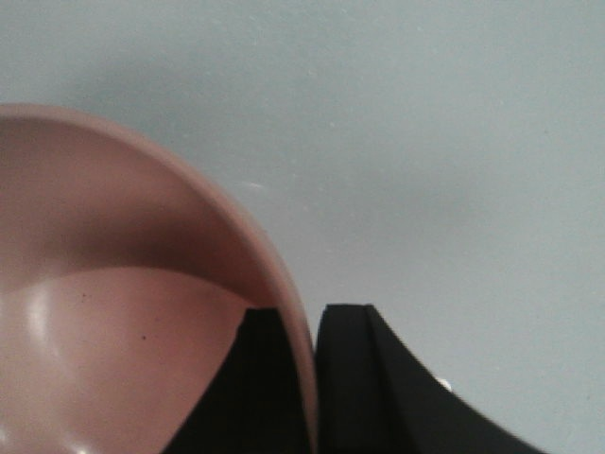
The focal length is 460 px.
| pixel (447, 368) depth estimate | 19.9 cm |
| measured distance pixel (96, 297) to pixel (166, 288) | 2.3 cm |
| pixel (287, 265) camera depth | 20.5 cm |
| foreground pick, pixel (166, 288) vs pixel (186, 40) | Pixel (166, 288) |
| pixel (409, 412) distance from viewpoint | 7.6 cm |
| nearer to lens (pixel (435, 184) / pixel (96, 297)) | Pixel (96, 297) |
